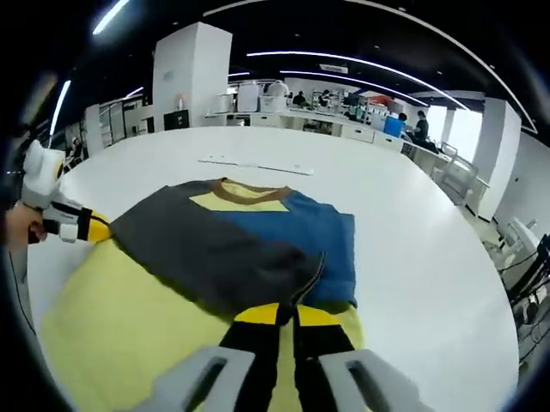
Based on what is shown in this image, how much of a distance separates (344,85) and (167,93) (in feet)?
16.683

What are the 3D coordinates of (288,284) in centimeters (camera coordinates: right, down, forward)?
(0.4, 5.4, 14.5)

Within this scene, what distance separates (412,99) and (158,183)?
679.5cm

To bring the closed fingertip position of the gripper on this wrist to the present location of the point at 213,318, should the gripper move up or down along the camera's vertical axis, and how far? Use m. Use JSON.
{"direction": "down", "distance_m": 0.027}

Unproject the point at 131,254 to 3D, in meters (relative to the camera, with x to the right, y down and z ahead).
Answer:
(-0.183, 0.042, 0.160)

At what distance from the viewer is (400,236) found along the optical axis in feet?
0.767

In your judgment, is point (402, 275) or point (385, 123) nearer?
point (402, 275)

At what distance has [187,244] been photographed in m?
0.185

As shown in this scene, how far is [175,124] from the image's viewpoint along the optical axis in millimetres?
1968

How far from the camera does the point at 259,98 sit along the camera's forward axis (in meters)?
1.956

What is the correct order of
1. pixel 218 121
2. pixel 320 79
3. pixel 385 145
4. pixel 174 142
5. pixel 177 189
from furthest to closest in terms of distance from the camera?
pixel 320 79, pixel 218 121, pixel 385 145, pixel 174 142, pixel 177 189

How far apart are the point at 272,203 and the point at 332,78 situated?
6347 millimetres

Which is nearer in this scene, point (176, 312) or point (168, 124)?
point (176, 312)

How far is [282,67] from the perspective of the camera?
440.9 cm

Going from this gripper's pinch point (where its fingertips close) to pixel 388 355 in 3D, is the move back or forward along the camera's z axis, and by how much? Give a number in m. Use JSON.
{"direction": "back", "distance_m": 0.024}

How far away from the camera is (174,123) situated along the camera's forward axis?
6.409 feet

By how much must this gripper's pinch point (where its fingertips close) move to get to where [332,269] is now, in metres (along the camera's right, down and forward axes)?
(0.037, -0.006, 0.042)

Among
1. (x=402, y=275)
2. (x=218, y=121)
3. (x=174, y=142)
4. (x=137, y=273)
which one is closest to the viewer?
(x=137, y=273)

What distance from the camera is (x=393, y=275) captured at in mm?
176

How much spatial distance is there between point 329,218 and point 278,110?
221.5cm

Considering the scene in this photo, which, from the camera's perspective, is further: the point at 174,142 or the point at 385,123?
the point at 385,123

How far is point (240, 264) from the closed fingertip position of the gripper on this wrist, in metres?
0.068

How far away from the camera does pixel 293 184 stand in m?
0.333

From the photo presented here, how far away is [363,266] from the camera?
7.43 inches

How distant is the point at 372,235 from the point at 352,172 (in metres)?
0.229

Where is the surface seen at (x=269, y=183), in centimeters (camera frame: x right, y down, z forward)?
(-2.6, -6.8, 33.3)

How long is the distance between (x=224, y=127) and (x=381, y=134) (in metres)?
1.830
